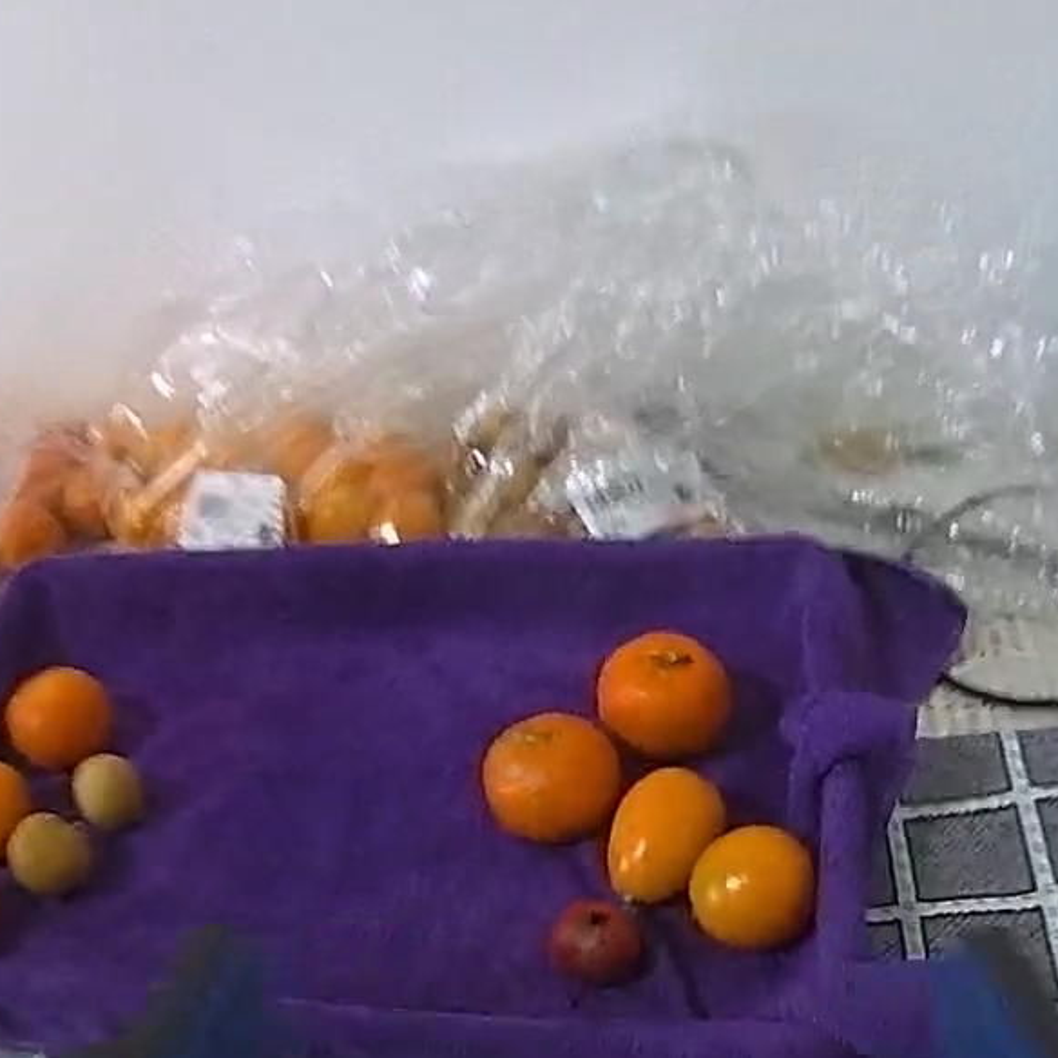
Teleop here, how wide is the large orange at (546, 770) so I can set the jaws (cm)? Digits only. 4.2
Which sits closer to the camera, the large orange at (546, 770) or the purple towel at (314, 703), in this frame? large orange
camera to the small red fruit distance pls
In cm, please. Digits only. 29.0
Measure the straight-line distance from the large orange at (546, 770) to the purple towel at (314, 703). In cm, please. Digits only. 11.5
